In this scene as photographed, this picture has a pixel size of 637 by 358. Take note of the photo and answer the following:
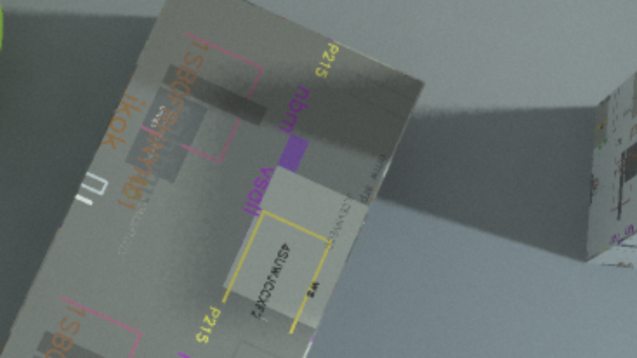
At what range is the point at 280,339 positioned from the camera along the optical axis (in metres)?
0.703

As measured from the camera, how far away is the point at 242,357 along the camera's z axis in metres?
0.700

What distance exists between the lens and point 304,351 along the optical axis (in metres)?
0.703

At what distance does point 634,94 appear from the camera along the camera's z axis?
0.738 metres

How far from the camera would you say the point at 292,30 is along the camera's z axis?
0.721 metres

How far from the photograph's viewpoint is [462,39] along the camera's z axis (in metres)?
0.795

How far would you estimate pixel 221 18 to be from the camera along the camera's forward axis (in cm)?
71.9
